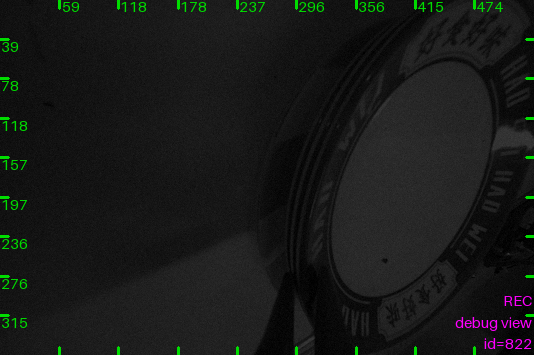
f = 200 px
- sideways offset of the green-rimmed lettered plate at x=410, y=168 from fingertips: Right 75 mm
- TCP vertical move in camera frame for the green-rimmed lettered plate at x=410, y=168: Up
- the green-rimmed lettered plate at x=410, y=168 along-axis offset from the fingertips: 52 mm
